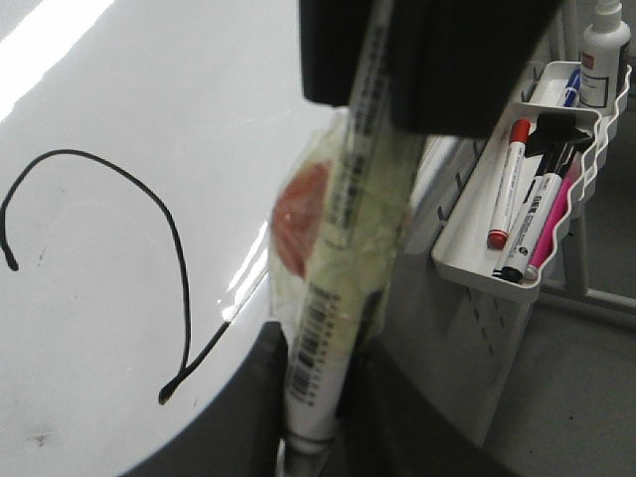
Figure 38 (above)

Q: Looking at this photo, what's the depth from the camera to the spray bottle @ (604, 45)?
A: Maybe 18.5 inches.
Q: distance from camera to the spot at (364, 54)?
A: Around 2.6 inches.
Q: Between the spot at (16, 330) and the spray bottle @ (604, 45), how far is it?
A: approx 20.5 inches
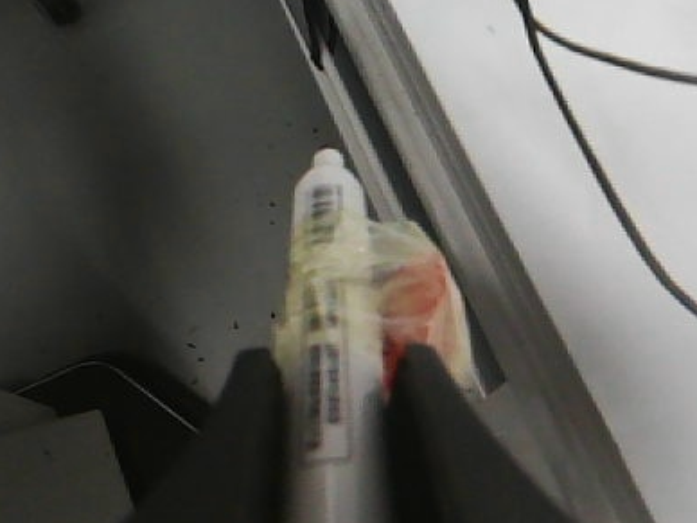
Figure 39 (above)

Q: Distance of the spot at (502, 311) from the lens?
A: I'd estimate 9.6 inches.
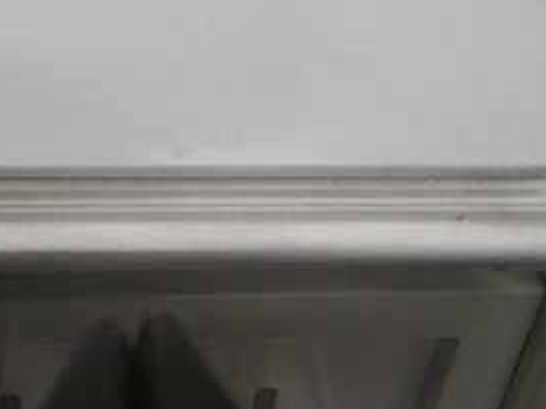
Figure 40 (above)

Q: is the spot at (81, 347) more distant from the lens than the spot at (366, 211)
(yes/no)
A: No
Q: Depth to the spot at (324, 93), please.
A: 8.2 inches from the camera.
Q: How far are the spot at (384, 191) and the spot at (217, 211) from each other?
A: They're about 1.4 inches apart.
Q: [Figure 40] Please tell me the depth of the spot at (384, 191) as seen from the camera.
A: About 8.3 inches from the camera.
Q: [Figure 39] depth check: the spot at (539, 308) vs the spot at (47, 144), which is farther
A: The spot at (47, 144) is farther.
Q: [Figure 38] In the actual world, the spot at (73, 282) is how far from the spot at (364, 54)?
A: I get 6.9 inches.
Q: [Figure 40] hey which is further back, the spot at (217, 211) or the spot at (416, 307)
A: It's the spot at (416, 307).
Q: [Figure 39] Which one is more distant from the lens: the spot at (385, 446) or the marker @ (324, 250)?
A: The marker @ (324, 250) is the more distant one.
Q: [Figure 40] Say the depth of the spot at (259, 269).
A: It's about 8.2 inches away.
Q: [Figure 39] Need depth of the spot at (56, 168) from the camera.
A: Depth: 48.1 inches.
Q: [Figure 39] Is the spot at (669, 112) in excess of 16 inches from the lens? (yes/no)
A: No
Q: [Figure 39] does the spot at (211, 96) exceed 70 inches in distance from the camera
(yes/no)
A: No
